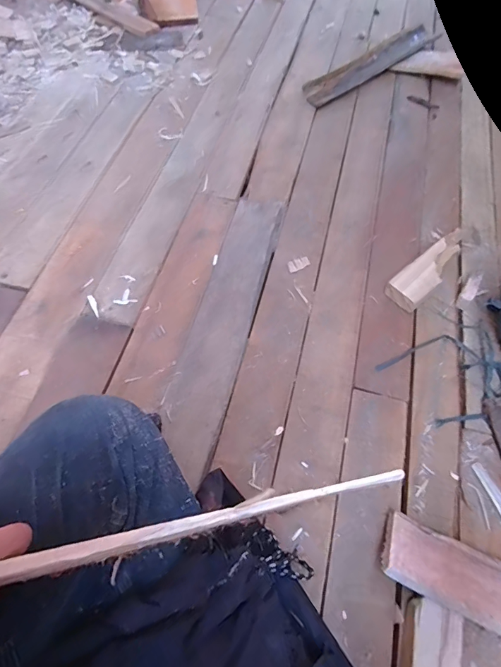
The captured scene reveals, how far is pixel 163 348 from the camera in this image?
25.23 inches

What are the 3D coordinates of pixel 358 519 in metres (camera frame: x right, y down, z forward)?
(0.141, 0.244, 0.525)

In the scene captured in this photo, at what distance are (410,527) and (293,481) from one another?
15.2 cm

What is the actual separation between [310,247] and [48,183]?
553mm

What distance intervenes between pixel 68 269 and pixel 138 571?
54.3 centimetres

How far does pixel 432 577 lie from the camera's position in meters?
0.453

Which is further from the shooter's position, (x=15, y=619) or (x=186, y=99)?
(x=186, y=99)

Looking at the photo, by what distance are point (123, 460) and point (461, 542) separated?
0.436 metres

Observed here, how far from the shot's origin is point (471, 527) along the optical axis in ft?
1.708

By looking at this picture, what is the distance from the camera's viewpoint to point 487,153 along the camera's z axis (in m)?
0.911

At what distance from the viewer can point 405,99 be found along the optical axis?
3.262ft

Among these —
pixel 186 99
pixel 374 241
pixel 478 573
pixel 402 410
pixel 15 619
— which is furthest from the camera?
pixel 186 99

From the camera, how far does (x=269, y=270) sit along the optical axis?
2.394 ft

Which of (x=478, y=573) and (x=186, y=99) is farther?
(x=186, y=99)

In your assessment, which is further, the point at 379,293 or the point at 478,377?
the point at 379,293

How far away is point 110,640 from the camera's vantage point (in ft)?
0.936

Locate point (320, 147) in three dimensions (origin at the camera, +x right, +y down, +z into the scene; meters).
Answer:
(0.158, -0.418, 0.903)

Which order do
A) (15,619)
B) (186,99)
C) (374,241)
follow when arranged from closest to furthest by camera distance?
(15,619) → (374,241) → (186,99)

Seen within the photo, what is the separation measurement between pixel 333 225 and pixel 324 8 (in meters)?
0.860

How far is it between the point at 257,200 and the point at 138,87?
0.472 metres

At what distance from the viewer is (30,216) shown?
30.37 inches

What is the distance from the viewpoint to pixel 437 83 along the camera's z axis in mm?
1028

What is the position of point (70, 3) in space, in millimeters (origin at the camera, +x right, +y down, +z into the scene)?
(-510, -936, 1136)
